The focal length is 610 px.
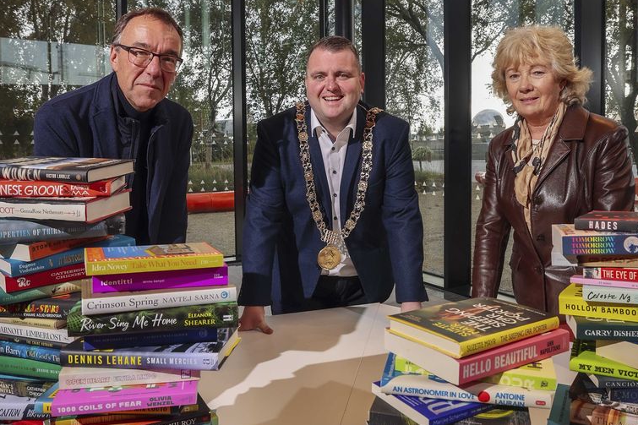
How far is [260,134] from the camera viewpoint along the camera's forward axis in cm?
225

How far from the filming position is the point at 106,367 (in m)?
1.10

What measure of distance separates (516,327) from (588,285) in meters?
0.19

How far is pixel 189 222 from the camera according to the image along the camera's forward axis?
619 centimetres

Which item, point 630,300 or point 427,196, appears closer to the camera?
point 630,300

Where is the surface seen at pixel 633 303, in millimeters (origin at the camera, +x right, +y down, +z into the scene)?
(572, 166, 1075)

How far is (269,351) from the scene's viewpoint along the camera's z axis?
1.72 m

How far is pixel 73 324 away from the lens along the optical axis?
1091mm

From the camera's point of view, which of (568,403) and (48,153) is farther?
(48,153)

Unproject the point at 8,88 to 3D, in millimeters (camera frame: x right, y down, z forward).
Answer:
(-2748, -1099, 5550)

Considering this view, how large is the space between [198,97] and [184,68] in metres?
0.31

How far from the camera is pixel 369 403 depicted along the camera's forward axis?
4.49 ft

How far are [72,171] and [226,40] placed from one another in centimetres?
498

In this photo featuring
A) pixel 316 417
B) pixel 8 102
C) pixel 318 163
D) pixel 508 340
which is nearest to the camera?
pixel 508 340

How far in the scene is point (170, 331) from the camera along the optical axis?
3.70ft

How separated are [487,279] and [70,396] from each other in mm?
1393

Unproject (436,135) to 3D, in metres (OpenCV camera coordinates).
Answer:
(0.96, -0.63, 4.91)

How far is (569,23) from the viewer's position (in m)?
3.56

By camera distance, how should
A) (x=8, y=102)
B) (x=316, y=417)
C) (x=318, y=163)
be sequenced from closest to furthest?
(x=316, y=417) < (x=318, y=163) < (x=8, y=102)

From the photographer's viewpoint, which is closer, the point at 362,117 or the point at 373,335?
the point at 373,335

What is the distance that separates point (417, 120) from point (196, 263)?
415cm

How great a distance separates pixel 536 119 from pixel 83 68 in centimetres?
480

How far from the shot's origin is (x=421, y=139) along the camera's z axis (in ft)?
16.7
